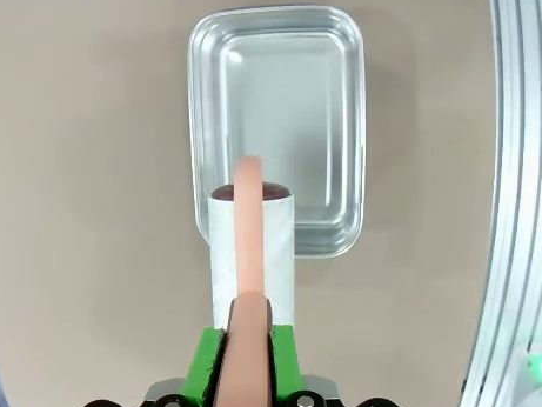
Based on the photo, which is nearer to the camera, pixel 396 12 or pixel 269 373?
pixel 269 373

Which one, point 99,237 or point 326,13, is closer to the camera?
point 326,13

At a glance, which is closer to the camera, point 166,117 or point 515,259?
point 166,117

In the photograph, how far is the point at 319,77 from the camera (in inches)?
13.55

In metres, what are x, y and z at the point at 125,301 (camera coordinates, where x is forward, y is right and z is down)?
(0.418, -0.151, 0.101)

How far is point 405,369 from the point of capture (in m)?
0.384

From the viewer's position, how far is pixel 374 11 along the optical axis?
327 mm

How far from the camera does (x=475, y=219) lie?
0.347 m

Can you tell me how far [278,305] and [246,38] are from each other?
9.33 inches

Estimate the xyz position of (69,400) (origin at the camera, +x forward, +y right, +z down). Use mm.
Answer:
(466, -257, 251)

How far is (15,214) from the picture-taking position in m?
0.420

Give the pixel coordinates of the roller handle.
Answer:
(247, 301)

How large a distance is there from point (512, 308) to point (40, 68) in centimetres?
63.4

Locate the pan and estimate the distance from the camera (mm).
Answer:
[276, 91], 352 mm

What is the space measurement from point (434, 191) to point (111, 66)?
1.024 ft

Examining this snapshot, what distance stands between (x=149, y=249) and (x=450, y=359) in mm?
315

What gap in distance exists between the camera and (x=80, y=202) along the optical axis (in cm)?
40.3

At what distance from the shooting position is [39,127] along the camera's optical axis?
1.293 feet

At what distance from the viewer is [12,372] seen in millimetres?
476
